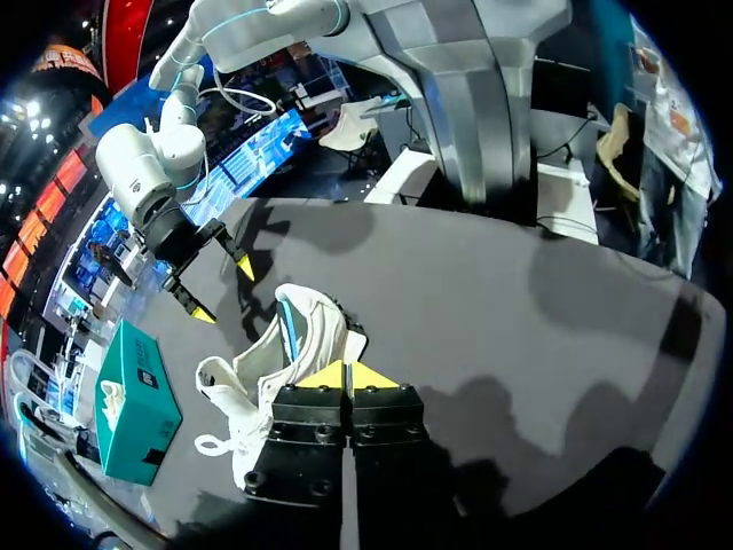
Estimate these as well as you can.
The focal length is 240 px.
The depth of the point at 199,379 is 16.7 centimetres.
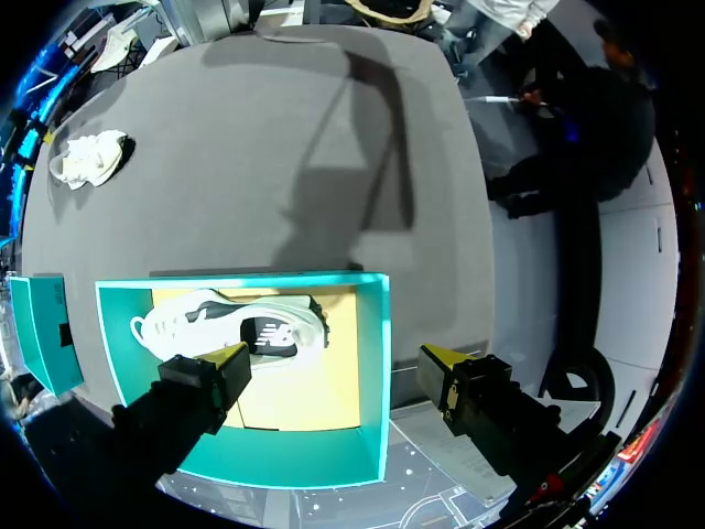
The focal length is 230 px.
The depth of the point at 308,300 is 31.5 centimetres.
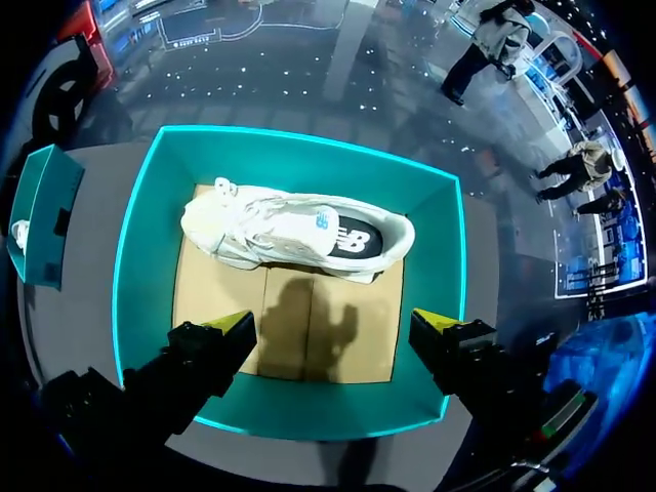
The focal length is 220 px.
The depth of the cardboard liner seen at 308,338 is 28.4 centimetres.
